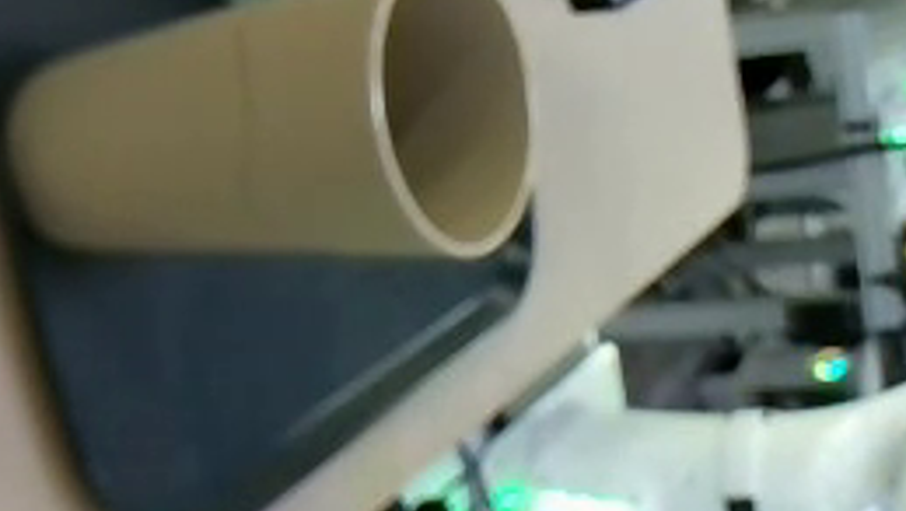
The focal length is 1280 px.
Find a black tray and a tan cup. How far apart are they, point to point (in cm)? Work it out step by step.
Black tray: at (211, 376), depth ~ 48.0 cm
Tan cup: at (337, 120), depth ~ 31.5 cm
Gap in the image plane ~ 10.7 cm
Depth gap = 48.0 - 31.5 = 16.5 cm
Straight-line distance = sqrt(gap in the image plane**2 + depth gap**2) = sqrt(10.7**2 + 16.5**2) = 19.7 cm
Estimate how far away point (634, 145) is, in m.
0.84
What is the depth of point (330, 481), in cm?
54.5
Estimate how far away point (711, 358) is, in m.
3.12
